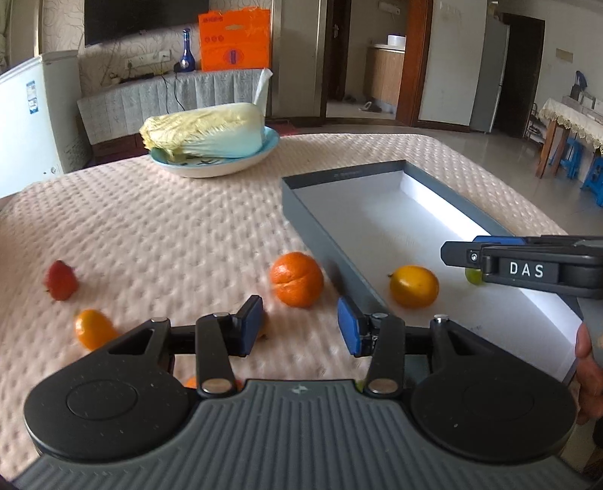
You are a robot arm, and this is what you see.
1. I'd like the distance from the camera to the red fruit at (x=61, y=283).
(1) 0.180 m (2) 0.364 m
1
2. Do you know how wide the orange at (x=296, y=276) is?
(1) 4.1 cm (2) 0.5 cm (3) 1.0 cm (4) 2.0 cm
1
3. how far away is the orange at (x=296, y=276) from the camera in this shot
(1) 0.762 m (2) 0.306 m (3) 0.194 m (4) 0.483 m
3
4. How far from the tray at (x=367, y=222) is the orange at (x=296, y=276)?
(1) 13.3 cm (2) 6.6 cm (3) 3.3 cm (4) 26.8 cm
1
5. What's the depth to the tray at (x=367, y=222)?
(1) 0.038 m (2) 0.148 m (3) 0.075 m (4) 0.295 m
4
